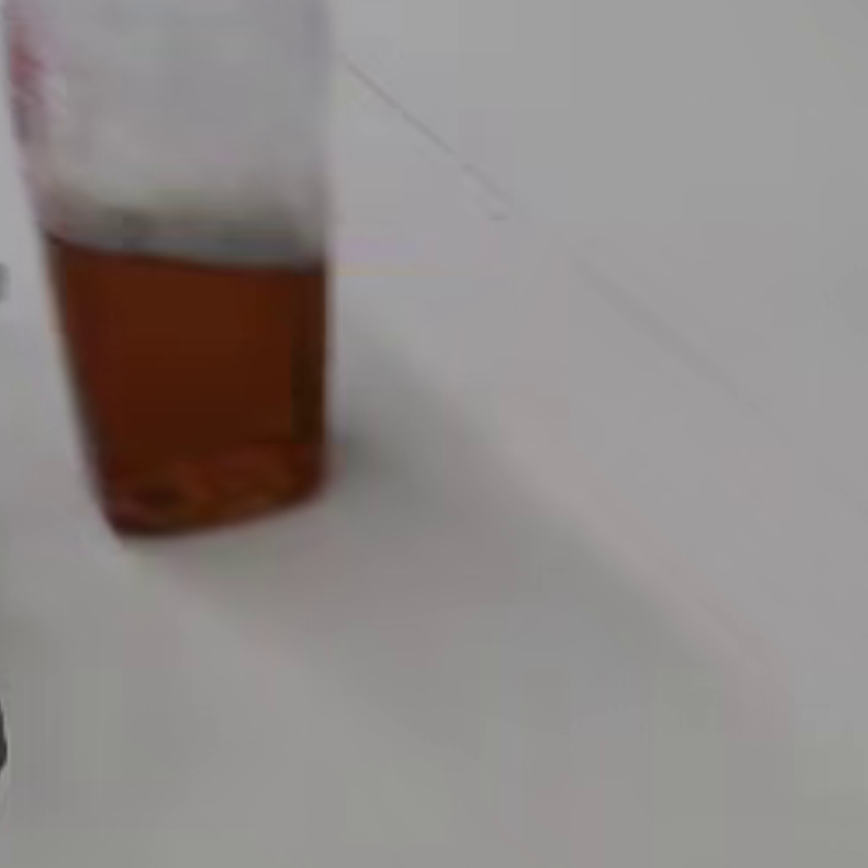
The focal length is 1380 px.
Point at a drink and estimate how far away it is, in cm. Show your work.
Position in the image: (194, 358)
Edge pixels: (75, 385), (327, 385)
Size in the image = 327 - 75 = 252 px
True size ≈ 5.3 cm
Depth = focal length × true size / size in the image = 1380 × 5.3 / 252 = 29.0 cm
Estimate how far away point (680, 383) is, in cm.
35.8
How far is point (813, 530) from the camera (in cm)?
31.7
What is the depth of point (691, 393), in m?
0.354
